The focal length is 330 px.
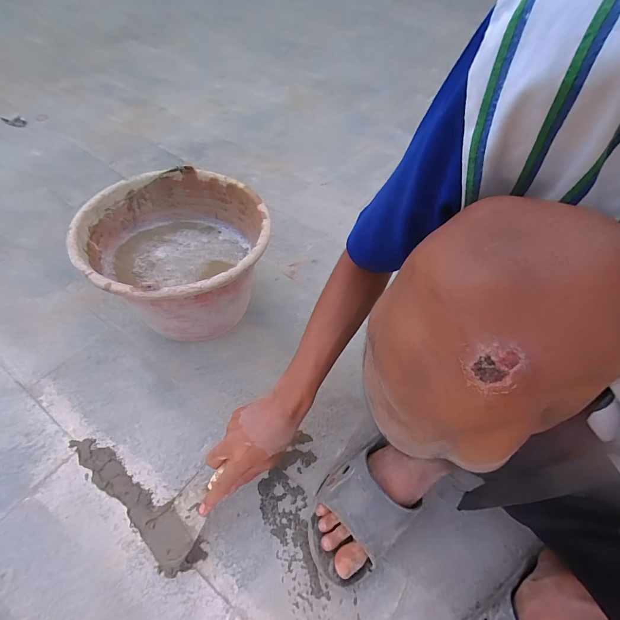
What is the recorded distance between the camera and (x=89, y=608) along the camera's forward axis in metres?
0.386

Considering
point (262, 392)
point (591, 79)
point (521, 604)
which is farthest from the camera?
point (262, 392)

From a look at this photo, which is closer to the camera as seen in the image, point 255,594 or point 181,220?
point 255,594

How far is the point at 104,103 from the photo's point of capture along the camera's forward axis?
1.143 m

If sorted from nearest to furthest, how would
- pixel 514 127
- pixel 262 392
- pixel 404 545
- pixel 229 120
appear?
pixel 514 127
pixel 404 545
pixel 262 392
pixel 229 120

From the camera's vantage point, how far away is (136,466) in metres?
0.475

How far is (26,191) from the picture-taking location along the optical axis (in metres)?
0.847

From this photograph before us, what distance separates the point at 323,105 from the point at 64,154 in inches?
34.19

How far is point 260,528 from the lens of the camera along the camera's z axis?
444mm

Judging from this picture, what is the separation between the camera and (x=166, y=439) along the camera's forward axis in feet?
1.642

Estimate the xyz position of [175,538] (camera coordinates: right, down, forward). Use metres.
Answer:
(-0.158, 0.268, 0.388)

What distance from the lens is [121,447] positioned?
0.490 m

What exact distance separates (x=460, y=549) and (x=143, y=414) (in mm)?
496

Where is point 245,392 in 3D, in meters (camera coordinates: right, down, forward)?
(-0.108, 0.138, 0.557)

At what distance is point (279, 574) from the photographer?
1.371 ft

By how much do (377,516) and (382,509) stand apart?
10 millimetres

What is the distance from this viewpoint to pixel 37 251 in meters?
0.723

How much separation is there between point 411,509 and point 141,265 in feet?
1.754

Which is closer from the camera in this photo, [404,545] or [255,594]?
[255,594]

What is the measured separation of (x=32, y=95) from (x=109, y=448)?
1.331 metres

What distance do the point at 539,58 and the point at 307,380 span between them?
0.343m

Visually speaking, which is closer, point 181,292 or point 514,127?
point 514,127

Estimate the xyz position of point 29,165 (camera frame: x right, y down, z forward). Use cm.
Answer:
(-76.5, -39.4, 90.5)
